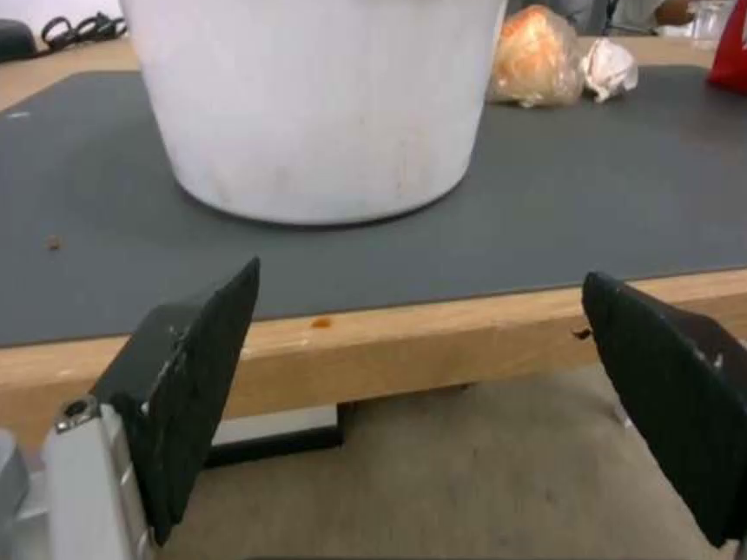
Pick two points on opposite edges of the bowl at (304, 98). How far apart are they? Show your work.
True size ~ 17.3 cm
Opposite edges: (148, 98), (485, 98)
Size in the image = 485 - 148 = 337 px
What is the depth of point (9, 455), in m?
0.07
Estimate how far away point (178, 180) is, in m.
0.23
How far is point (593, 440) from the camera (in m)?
1.15
